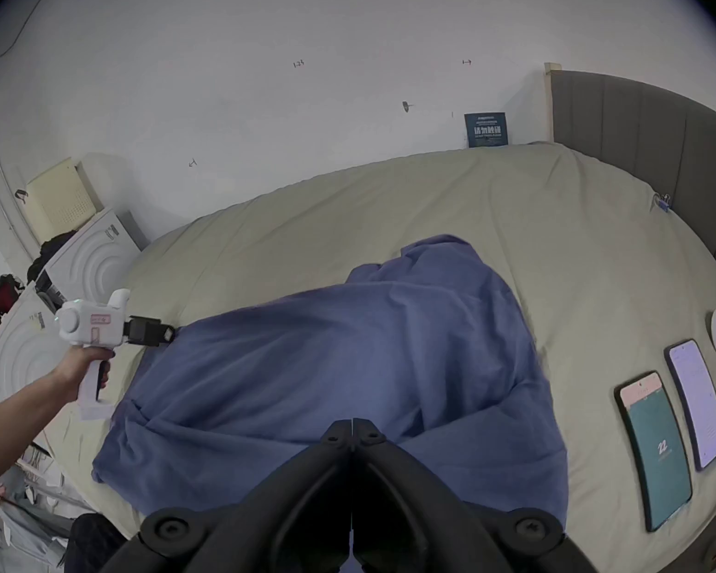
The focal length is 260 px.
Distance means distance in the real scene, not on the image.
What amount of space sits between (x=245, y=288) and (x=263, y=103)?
86.9cm

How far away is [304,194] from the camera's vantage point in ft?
2.652

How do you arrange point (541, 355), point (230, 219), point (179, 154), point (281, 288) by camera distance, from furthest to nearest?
point (179, 154), point (230, 219), point (281, 288), point (541, 355)

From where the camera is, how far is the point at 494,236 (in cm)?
38.0

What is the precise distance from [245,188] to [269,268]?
83.5cm

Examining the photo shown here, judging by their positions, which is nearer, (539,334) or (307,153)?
(539,334)

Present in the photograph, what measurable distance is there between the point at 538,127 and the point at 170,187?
1757 mm

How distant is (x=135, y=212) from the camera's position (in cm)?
118.0

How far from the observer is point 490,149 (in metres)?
0.793

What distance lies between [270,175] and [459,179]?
0.828 metres

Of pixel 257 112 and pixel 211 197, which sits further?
pixel 211 197

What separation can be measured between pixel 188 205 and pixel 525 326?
4.898 feet

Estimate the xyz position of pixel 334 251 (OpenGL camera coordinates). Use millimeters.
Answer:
(-41, 64, -464)

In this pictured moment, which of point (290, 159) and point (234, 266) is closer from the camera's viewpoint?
point (234, 266)

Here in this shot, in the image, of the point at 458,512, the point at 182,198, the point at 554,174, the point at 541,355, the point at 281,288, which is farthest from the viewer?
the point at 182,198

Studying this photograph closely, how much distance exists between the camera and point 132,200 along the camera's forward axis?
1125mm

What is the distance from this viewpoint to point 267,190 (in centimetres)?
111.1

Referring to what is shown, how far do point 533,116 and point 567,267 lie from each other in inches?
36.94

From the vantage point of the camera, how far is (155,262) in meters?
0.838

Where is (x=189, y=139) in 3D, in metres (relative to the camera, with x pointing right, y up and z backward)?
(-0.773, 0.710, -0.937)

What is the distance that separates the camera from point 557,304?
25.9cm

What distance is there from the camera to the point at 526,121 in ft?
2.622

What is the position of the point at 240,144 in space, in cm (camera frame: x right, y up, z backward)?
(-50.5, 63.2, -97.2)
